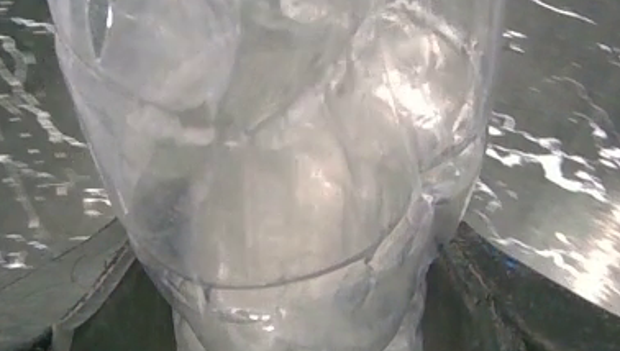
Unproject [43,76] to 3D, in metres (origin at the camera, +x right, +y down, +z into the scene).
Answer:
(-0.147, -0.055, 0.386)

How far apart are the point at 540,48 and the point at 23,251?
0.290 meters

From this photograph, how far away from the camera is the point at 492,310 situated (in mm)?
84

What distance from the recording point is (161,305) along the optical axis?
0.114 meters

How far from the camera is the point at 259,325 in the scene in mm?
90

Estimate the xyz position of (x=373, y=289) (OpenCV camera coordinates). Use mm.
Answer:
(8, 14, 92)

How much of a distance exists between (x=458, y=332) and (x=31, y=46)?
1.167 feet

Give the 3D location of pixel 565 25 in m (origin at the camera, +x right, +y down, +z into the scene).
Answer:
(0.138, -0.081, 0.379)

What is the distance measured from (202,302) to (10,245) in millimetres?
310

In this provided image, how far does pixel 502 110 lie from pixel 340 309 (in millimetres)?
300

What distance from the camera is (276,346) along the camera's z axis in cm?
9.3

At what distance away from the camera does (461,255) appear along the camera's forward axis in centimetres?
10.4

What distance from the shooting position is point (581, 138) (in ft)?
1.195

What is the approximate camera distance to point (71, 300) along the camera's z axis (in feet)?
0.285

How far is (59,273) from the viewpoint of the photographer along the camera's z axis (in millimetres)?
98

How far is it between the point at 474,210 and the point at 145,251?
27.4cm

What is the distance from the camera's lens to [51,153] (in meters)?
0.376
